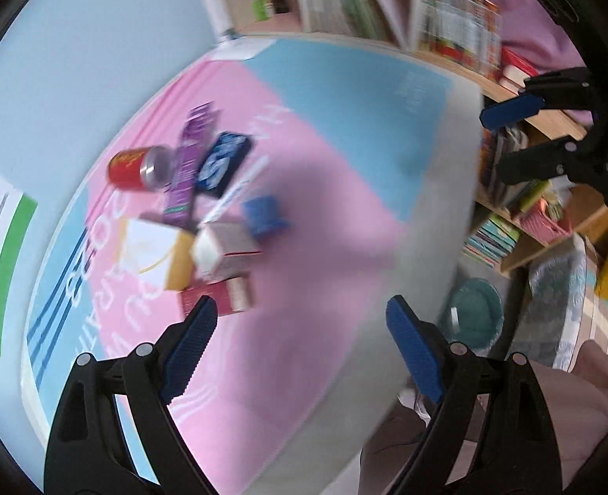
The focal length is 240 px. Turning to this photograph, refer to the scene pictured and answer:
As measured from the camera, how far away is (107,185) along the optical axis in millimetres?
345

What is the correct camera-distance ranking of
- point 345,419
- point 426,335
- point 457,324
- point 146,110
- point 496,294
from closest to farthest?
point 426,335
point 345,419
point 146,110
point 496,294
point 457,324

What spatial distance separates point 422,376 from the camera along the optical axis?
7.2 cm

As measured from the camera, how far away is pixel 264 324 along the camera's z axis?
0.23 metres

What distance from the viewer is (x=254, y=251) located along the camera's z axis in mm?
235

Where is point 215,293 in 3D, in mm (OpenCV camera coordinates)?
(-84, 44, 215)

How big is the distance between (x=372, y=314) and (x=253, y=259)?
0.13 metres

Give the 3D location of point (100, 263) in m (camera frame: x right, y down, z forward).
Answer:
(-0.332, 0.030, 0.289)

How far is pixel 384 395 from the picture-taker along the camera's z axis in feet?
0.63

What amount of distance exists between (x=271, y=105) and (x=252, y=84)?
0.300ft

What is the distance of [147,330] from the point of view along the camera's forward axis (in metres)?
0.24

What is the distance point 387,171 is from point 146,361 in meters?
0.28

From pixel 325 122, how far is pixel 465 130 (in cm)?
21.6

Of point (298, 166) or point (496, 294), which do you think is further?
point (496, 294)

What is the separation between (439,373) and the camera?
0.205 feet

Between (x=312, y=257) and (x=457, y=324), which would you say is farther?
(x=457, y=324)

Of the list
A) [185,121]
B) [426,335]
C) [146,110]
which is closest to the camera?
[426,335]

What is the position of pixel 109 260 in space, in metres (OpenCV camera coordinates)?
(-0.305, 0.024, 0.287)

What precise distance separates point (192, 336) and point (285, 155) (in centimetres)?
25.7

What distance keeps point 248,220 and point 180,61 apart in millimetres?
551

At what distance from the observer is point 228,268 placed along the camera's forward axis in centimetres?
21.5

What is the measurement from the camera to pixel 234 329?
233mm

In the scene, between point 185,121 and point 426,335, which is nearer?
point 426,335
